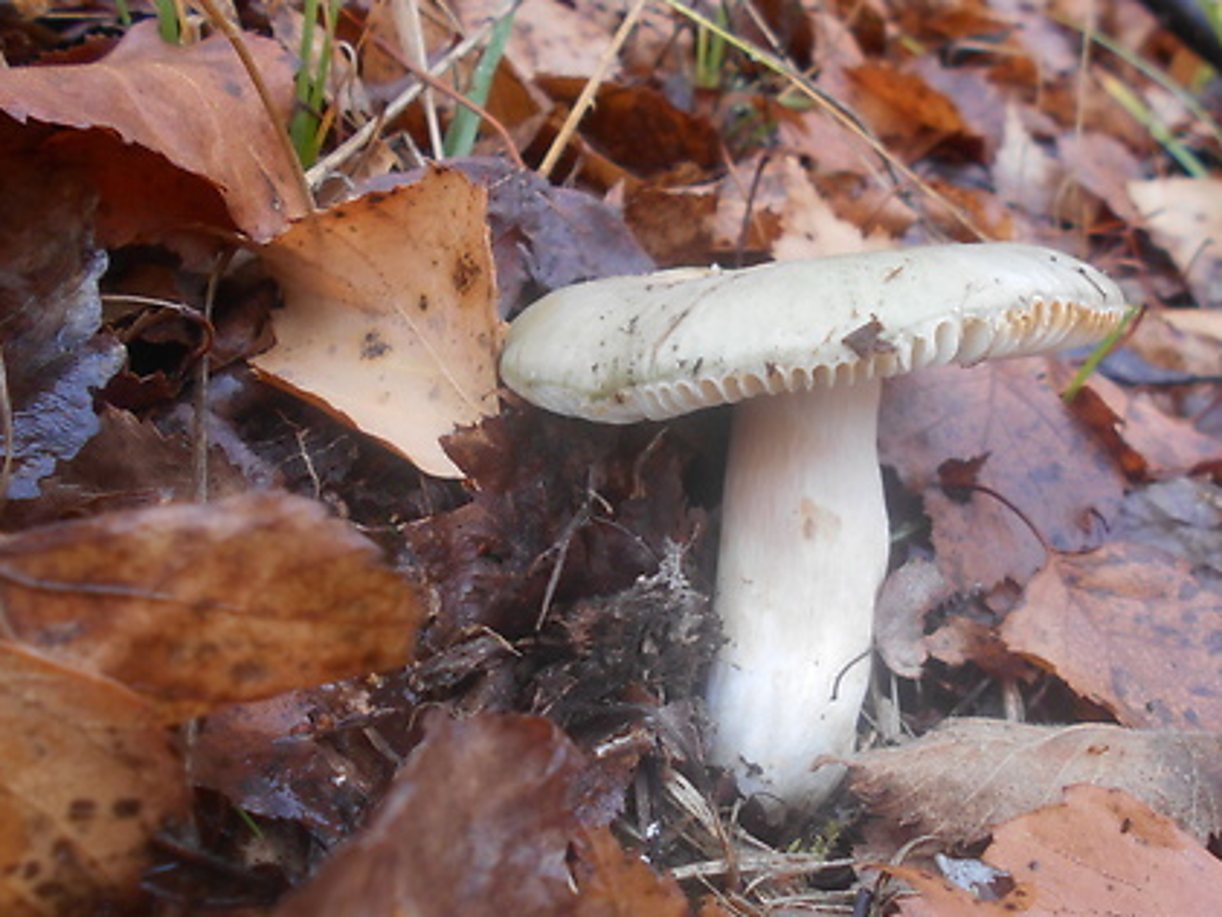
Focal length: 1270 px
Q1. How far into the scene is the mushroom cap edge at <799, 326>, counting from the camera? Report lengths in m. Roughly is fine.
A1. 0.13 metres

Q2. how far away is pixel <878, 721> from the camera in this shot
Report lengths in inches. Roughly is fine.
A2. 7 inches

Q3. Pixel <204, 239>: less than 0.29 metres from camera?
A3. yes

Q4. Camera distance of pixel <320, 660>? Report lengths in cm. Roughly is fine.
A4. 10 centimetres

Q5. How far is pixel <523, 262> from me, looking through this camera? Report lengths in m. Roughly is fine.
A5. 0.16 metres

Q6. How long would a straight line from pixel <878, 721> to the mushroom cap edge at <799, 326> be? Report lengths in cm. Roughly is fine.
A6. 6 centimetres

